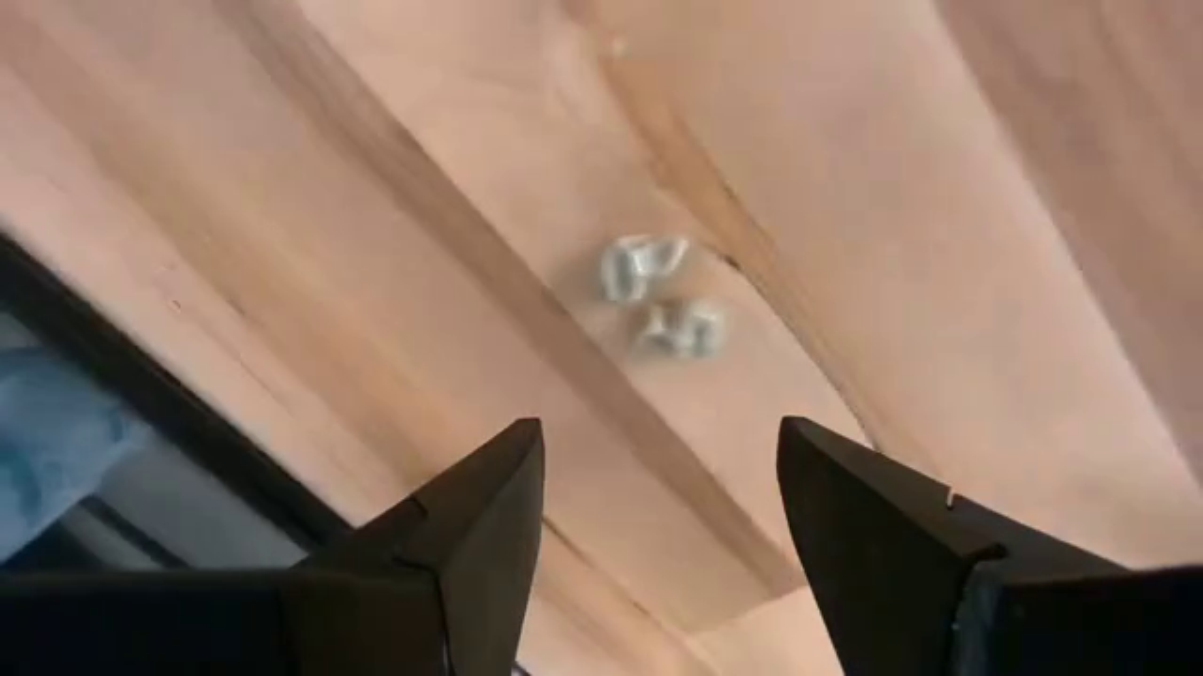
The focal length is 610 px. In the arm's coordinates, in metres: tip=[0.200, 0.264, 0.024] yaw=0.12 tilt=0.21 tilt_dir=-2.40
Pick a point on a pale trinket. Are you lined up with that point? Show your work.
Pale trinket: at (688, 331)
Going straight down, the gripper lands at: (684, 360)
Error right in the image: about 0.000 m
Error up in the image: about 0.007 m
Image right, in the arm's axes = (cos(yaw), sin(yaw)) = (cos(0.12), sin(0.12)) = (0.993, 0.120)
Image up, in the arm's axes = (-sin(yaw), cos(yaw)) = (-0.120, 0.993)
Move = error right * image right + error up * image up = 0.000 * (0.993, 0.120) + 0.007 * (-0.120, 0.993) = (-0.001, 0.007) m
Goal = tip + move = (0.200, 0.264) + (-0.001, 0.007) = (0.199, 0.271) m
Distance to move = sqrt((-0.001)^2 + 0.007^2) = 0.007 m
Lined up (within 0.02 m)? 0.007 < 0.02, so yes
